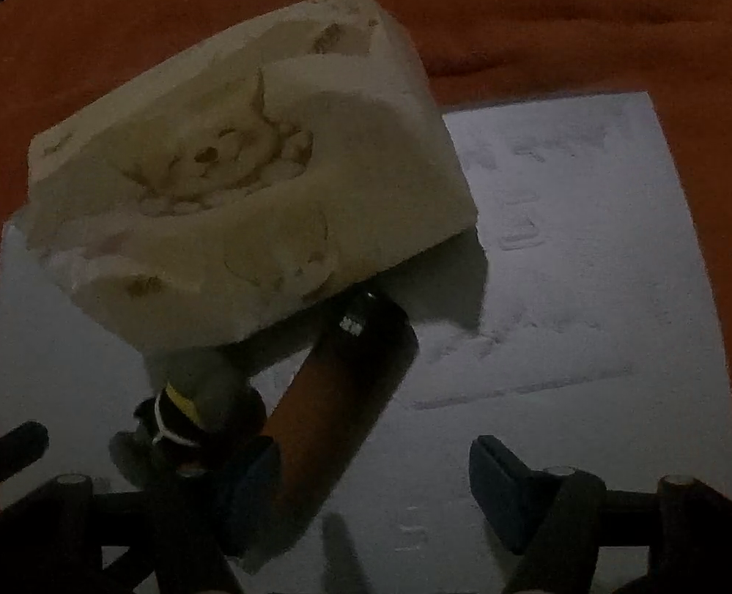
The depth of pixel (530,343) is 22.5 cm.
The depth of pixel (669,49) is 27.0 cm.
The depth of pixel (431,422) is 22.6 cm.
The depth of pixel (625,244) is 22.7 cm.
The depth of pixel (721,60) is 26.1 cm.
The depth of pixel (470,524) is 21.2 cm.
